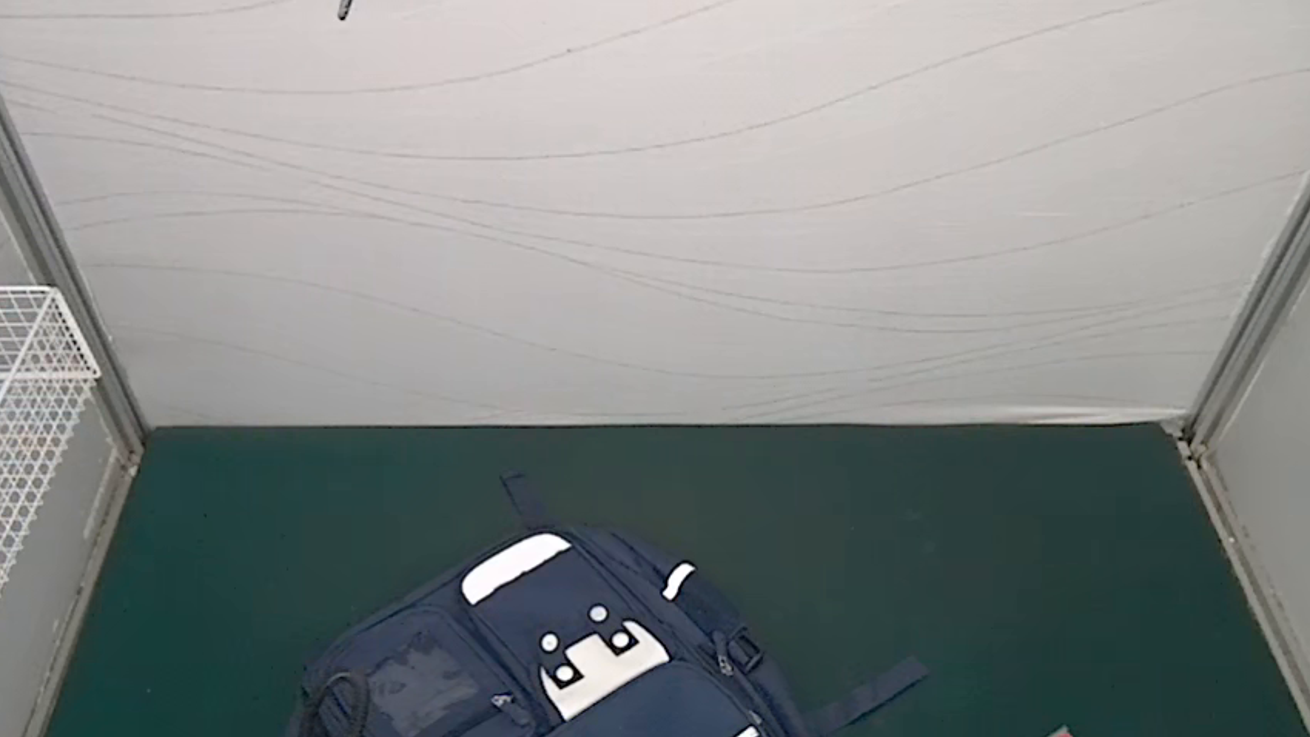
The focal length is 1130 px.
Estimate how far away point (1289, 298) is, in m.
1.112
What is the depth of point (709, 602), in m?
1.046
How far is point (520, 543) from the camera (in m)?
1.052
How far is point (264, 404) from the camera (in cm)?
122.3
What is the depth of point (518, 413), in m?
1.246
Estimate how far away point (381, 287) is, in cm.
111.7
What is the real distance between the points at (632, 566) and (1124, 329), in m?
0.583
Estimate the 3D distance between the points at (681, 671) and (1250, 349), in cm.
70.1
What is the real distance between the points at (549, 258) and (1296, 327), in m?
0.752
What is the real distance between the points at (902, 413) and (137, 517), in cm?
82.3
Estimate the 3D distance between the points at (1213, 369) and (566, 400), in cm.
70.1
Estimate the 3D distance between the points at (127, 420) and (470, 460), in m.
0.375
